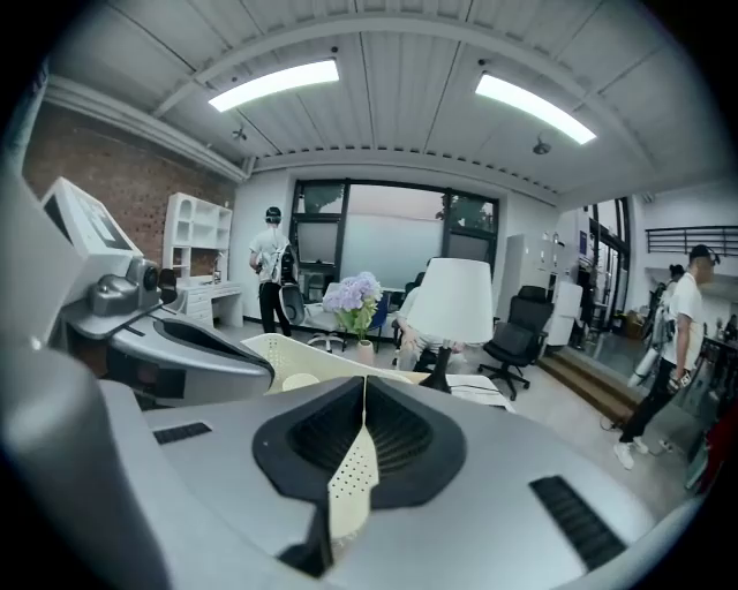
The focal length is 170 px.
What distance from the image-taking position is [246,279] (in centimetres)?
263.9

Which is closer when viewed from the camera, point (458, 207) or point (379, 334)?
point (379, 334)

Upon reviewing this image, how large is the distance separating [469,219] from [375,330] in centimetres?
236.6

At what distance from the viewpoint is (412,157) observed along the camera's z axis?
2136mm

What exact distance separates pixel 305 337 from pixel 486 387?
2405 millimetres

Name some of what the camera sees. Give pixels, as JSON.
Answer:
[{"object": "ribbed white ceiling", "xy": [381, 126]}]

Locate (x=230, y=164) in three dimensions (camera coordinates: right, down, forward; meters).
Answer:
(-2.076, -1.930, 1.814)

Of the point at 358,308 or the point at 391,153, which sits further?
the point at 391,153

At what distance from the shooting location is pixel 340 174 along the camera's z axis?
252.3 cm

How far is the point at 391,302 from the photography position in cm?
283.7

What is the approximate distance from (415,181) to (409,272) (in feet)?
4.94

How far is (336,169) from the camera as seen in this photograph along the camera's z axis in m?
2.40

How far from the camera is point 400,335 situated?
4.940ft

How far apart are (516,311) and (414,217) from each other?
1.99m

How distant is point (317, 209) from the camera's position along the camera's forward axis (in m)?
2.78

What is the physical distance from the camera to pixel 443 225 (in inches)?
101.90

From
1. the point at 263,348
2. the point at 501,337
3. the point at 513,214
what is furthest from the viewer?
the point at 513,214

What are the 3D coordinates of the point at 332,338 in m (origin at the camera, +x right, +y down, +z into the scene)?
(-0.498, 0.610, 2.298)
